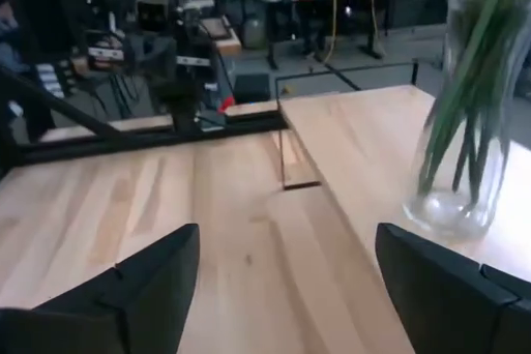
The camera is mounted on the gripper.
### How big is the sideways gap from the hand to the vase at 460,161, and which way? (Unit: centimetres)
right by 11.6 cm

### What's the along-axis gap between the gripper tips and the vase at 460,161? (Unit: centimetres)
approx. 11.2 cm

